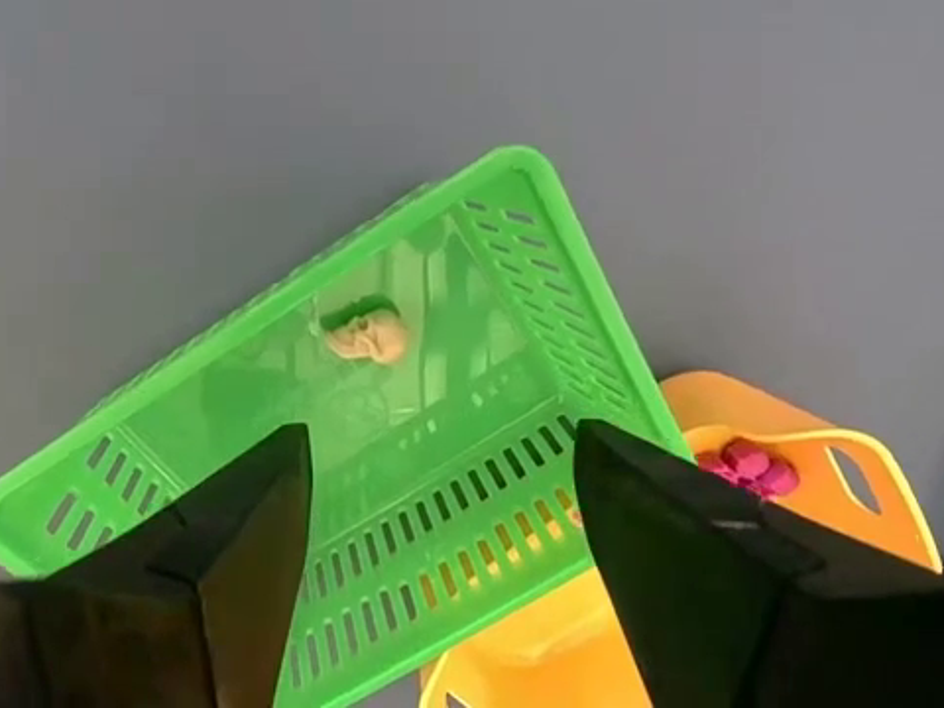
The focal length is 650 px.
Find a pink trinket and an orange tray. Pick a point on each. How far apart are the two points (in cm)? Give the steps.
Pink trinket: at (748, 467), depth: about 22.7 cm
Orange tray: at (826, 482), depth: about 21.5 cm
Gap in the image plane: about 2.0 cm
Depth gap = 22.7 - 21.5 = 1.2 cm
Straight-line distance = sqrt(gap in the image plane^2 + depth gap^2) = sqrt(2.0^2 + 1.2^2) = 2.3 cm
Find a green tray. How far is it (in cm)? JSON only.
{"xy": [248, 421], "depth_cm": 20.4}
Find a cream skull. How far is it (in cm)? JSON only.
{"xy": [366, 335], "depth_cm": 18.4}
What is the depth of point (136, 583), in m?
0.058
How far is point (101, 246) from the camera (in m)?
0.178
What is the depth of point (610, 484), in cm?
9.2
